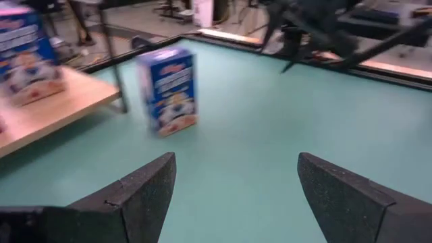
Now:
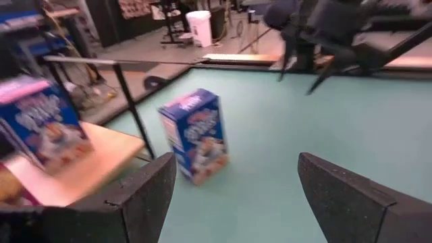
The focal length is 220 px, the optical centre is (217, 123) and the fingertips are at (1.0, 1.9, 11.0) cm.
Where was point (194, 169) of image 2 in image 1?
[161, 122]
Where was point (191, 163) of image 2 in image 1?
[159, 114]
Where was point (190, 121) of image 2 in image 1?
[163, 72]
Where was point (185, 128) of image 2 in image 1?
[158, 79]
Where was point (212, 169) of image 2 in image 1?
[179, 125]
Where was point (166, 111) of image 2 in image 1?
[142, 59]
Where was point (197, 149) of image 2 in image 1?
[167, 102]
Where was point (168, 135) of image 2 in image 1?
[142, 86]
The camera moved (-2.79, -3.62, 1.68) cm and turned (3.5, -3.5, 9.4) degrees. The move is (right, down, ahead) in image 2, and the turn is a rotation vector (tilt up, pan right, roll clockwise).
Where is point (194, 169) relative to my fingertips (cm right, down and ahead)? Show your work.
In image 1: (161, 122)
Lens distortion: small
With the camera's turn undone = (161, 122) rotated by (-3.5, 3.5, -9.4) degrees = (177, 143)
Shift in y = 143 - 169 = -26 px
Pixels from centre = 143 - 123 = 20 px
Depth = (focal length * move down - pixels from centre * move ahead) / shift = (220 * (-3.62) - 20 * 1.68) / (-26) = (-796.4 - 33.6) / (-26) = -830 / (-26) = 31.9 cm
Right of the camera = (x - centre x) * depth / focal length = (194 - 217) * 31.9 / 220 = -3.3 cm
Down from the camera = (y - centre y) * depth / focal length = (169 - 123) * 31.9 / 220 = 6.7 cm
From the fingertips = (right, down, depth) - fingertips = (-3.3, 6.7, 31.9) - (1.0, 1.9, 11.0) = (-4.3, 4.8, 20.9) cm
Between the fingers? no
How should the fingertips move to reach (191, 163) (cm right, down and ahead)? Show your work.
In image 1: (159, 114)
Lens distortion: small
With the camera's turn undone = (159, 114) rotated by (-3.5, 3.5, -9.4) degrees = (173, 136)
Shift in y = 136 - 163 = -27 px
Pixels from centre = 136 - 123 = 13 px
Depth = (focal length * move down - pixels from centre * move ahead) / shift = (220 * (-3.62) - 13 * 1.68) / (-27) = (-796.4 - 21.84) / (-27) = -818.24 / (-27) = 30.3 cm
Right of the camera ~ -3.7 cm
Down from the camera ~ 5.4 cm
From the fingertips = (right, down, depth) - fingertips = (-3.7, 5.4, 30.3) - (1.0, 1.9, 11.0) = (-4.7, 3.5, 19.3) cm
Between the fingers? no
